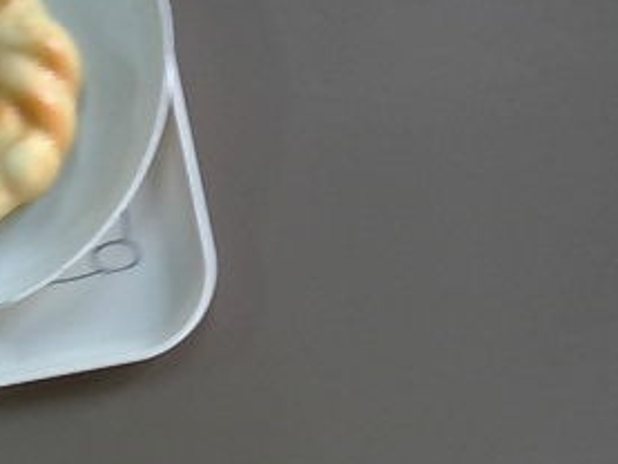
depth of the spot at pixel (74, 342)
Measure in inches. Roughly is fine. Leave out the unit.
Answer:
15
depth of the spot at pixel (215, 68)
Measure in inches. Roughly is fine. Leave out the unit.
Answer:
16
depth of the spot at pixel (523, 418)
Measure in inches. Roughly is fine. Leave out the unit.
Answer:
15
depth of the spot at pixel (12, 400)
Measure in inches. Roughly is fine. Leave out the unit.
Answer:
15
depth of the spot at pixel (599, 47)
Measure in inches. Roughly is fine. Leave out the unit.
Answer:
15
depth of the spot at pixel (94, 306)
Measure in inches. Roughly is fine. Leave out the unit.
Answer:
15
Let me know whether the spot at pixel (400, 407) is farther from the camera than 10 inches.
Answer:
Yes
